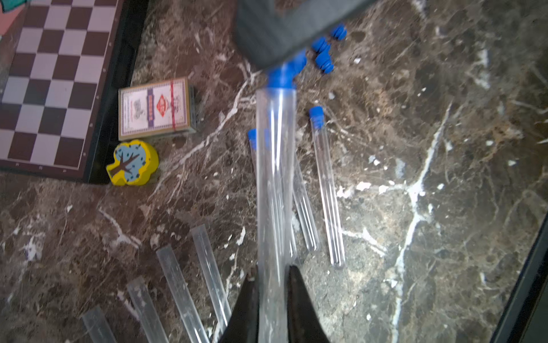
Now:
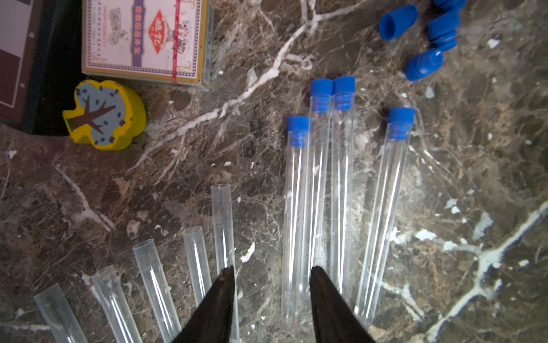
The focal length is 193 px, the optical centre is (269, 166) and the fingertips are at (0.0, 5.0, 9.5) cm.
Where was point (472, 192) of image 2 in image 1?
[383, 147]
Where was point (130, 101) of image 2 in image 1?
[148, 148]
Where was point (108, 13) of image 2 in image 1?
[133, 103]
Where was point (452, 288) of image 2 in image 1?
[399, 221]
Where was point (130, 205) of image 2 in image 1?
[152, 223]
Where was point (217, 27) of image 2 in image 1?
[196, 95]
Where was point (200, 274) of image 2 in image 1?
[209, 264]
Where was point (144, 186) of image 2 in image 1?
[160, 206]
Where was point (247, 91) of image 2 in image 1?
[220, 125]
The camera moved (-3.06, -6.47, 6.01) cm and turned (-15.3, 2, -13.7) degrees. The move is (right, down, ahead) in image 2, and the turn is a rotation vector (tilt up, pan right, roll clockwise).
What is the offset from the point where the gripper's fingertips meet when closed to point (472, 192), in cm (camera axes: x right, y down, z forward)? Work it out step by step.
In image 1: (383, 147)
Lens distortion: small
Corrected for the turn = (383, 147) rotated by (15.3, -2, 13.7) degrees = (386, 122)
Disparity in x = 386 - 472 = -86 px
Pixels from centre = 386 - 269 = 117 px
Depth = (focal length * move right - pixels from centre * move ahead) / disparity = (193 * (-3.06) - 117 * 6.01) / (-86) = (-590.58 - 703.17) / (-86) = -1293.75 / (-86) = 15.0 cm
Right of the camera ≈ 15.9 cm
Down from the camera ≈ 1.9 cm
Offset = (right, down, depth) - fingertips = (15.9, 1.9, 15.0) - (0.0, 5.0, 9.5) = (15.9, -3.1, 5.5) cm
Would the fingertips close on that exact spot? no
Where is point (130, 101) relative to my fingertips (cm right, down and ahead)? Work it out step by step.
In image 1: (148, 148)
Lens distortion: small, but non-square pixels can throw off triangulation
Depth by eye ≈ 14.3 cm
Right of the camera ≈ -10.4 cm
Down from the camera ≈ -4.5 cm
Offset = (right, down, depth) - fingertips = (-10.4, -4.5, 14.3) - (0.0, 5.0, 9.5) = (-10.4, -9.5, 4.8) cm
Would the fingertips close on that exact spot? no
